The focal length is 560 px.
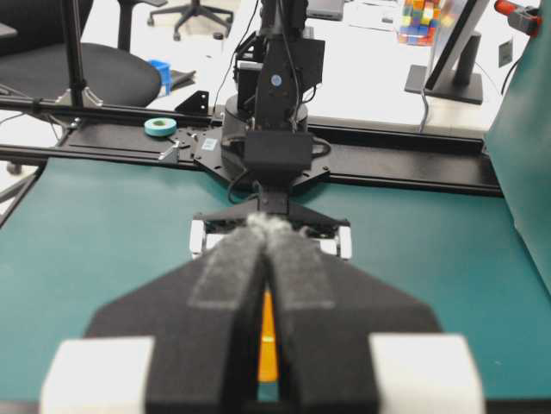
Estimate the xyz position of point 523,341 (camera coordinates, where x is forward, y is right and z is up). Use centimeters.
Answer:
(61.6, 27.7, -13.9)

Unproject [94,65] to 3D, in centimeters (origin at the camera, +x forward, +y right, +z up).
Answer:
(208.3, -66.2, 55.4)

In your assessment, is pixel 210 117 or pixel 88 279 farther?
pixel 210 117

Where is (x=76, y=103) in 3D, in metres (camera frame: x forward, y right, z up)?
(1.009, -0.353, 0.201)

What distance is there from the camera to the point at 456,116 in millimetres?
1359

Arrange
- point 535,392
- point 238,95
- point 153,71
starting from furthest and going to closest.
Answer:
point 153,71, point 238,95, point 535,392

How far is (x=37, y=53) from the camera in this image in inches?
85.17

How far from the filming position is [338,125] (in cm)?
105.4

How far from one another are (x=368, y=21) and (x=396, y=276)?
1.670m

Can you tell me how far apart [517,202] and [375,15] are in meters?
1.619

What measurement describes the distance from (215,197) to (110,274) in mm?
226

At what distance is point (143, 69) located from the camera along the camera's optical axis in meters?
2.114

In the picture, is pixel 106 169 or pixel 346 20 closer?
pixel 106 169

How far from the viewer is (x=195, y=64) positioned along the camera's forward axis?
13.799ft

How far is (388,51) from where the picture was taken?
72.08 inches

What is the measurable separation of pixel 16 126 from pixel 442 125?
1380mm

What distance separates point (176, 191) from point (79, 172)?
150 mm

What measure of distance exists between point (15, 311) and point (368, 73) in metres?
1.242

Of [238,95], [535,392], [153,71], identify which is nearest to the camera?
[535,392]

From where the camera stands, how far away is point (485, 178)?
96.9 centimetres

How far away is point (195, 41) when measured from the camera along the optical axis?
4724 millimetres

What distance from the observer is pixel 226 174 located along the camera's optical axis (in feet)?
2.744

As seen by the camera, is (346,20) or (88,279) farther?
(346,20)
